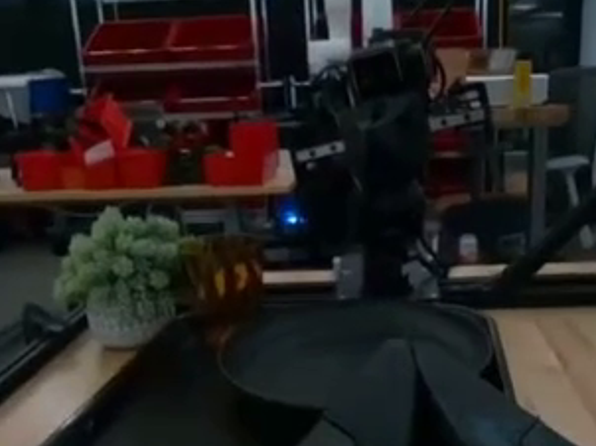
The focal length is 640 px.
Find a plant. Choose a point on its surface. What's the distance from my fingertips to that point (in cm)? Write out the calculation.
Where the fingertips would meet: at (419, 378), depth ≈ 11.0 cm
Plant: at (121, 263), depth ≈ 63.8 cm
Ahead = object depth − fingertip depth = 63.8 − 11.0 = 52.8 cm
Right of the fingertips ≈ -24.9 cm
Down from the fingertips ≈ -2.2 cm
Distance = √(ahead² + right² + down²) = √(52.8² + (-24.9)² + (-2.2)²) = 58.4 cm
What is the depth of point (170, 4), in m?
3.931
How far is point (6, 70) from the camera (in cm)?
384.0
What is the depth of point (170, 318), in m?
0.681
